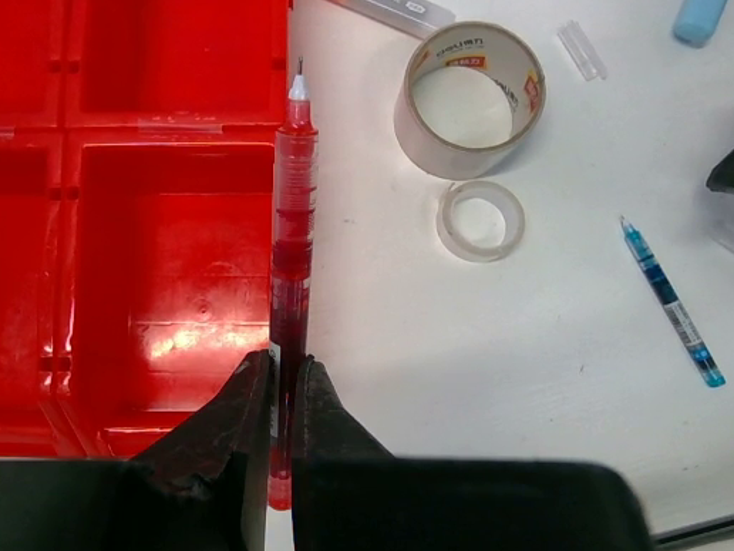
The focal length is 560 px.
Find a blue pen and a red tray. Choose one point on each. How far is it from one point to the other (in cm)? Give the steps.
Blue pen: at (673, 308), depth ≈ 35.6 cm
Red tray: at (60, 269), depth ≈ 28.7 cm
Offset in the image plane ≈ 36.3 cm
Depth offset = 35.6 - 28.7 = 6.9 cm
Total distance = √(offset in the image plane² + depth offset²) = √(36.3² + 6.9²) = 36.9 cm
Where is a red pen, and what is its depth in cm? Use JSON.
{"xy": [298, 137], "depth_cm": 11.3}
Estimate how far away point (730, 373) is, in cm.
35.5
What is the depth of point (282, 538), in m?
0.347
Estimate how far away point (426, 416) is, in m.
0.354
